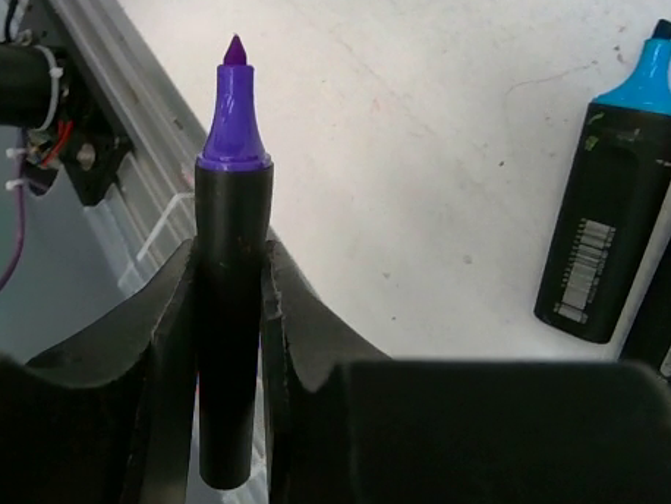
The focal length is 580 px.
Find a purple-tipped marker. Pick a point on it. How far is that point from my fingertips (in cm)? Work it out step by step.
Where the fingertips would meet: at (233, 255), depth ~ 14.9 cm
Purple-tipped marker: at (233, 164), depth ~ 11.7 cm
Ahead = object depth - fingertip depth = 11.7 - 14.9 = -3.2 cm
Right of the fingertips ~ 0.1 cm
Down from the fingertips ~ -2.2 cm
Distance = sqrt(ahead**2 + right**2 + down**2) = sqrt((-3.2)**2 + 0.1**2 + (-2.2)**2) = 3.9 cm
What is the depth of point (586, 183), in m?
0.177
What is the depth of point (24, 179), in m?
0.504
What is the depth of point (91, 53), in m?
0.433
